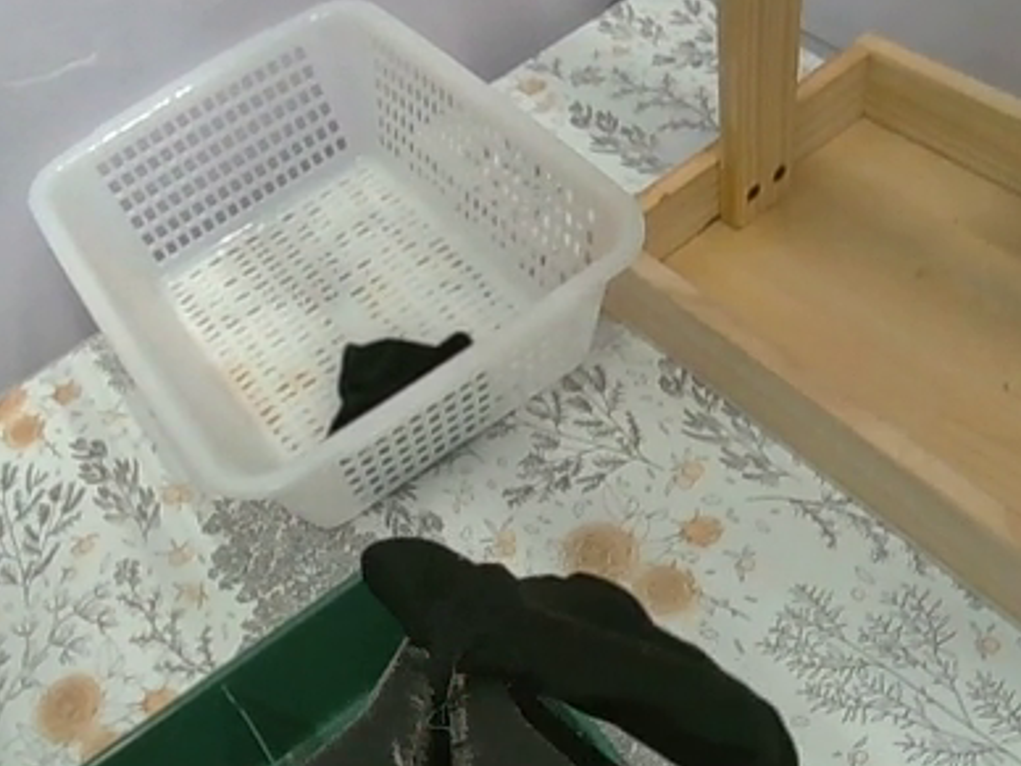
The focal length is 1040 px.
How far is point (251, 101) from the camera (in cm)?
71.0
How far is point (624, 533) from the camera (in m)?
0.553
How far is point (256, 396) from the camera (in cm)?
66.0
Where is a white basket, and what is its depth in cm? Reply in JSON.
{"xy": [327, 193], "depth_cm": 75.1}
